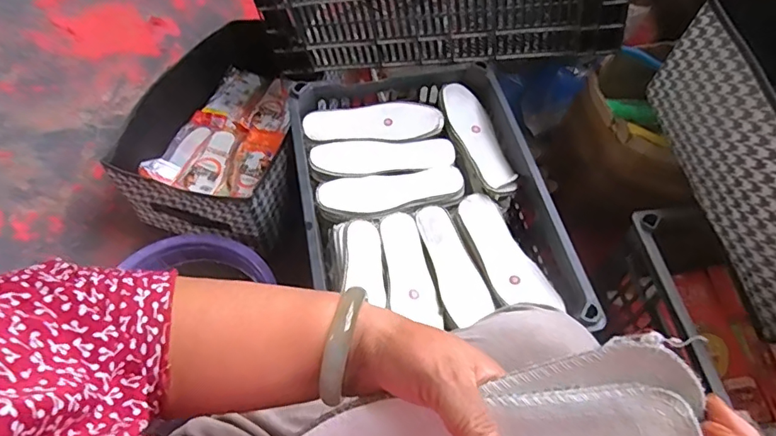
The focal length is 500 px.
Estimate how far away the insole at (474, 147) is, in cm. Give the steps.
Endpoints: (449, 84), (505, 195)
Real size ≈ 20.3 cm
Size in the image = √((505 − 449)² + (195 − 84)²) = 124 px
Depth = focal length × real size / size in the image = 500 × 20.3 / 124 = 81.9 cm
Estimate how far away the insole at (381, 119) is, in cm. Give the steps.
Endpoints: (301, 122), (444, 120)
Real size ≈ 23.6 cm
Size in the image = √((444 − 301)² + (122 − 120)²) = 143 px
Depth = focal length × real size / size in the image = 500 × 23.6 / 143 = 82.5 cm
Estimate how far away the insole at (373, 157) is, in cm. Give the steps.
Endpoints: (309, 161), (455, 152)
Real size ≈ 23.5 cm
Size in the image = √((455 − 309)² + (161 − 152)²) = 146 px
Depth = focal length × real size / size in the image = 500 × 23.5 / 146 = 80.5 cm
